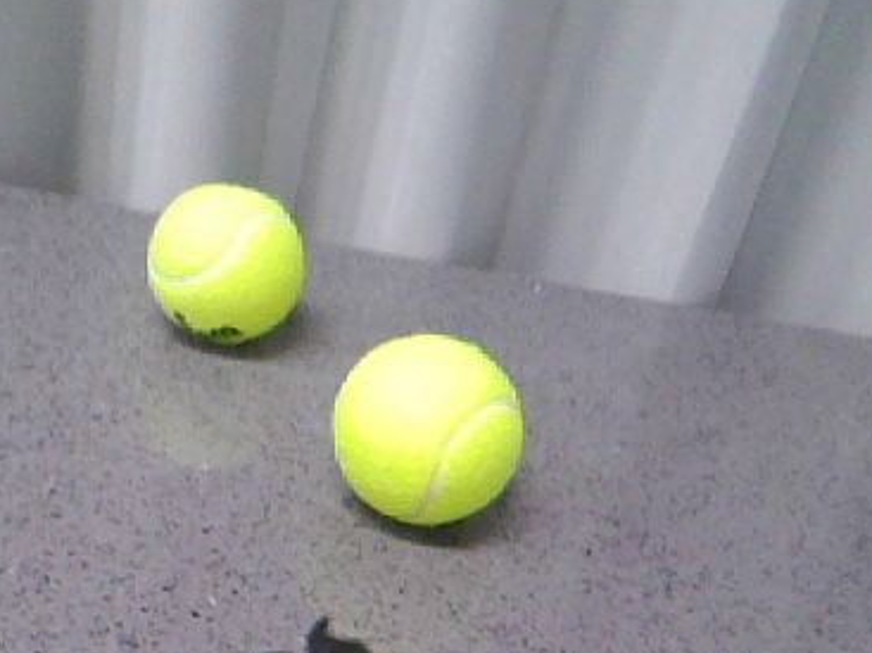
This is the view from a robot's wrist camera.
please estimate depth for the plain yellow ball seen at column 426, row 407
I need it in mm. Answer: ~387 mm
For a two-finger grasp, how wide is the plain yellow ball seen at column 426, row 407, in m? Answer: ~0.065 m
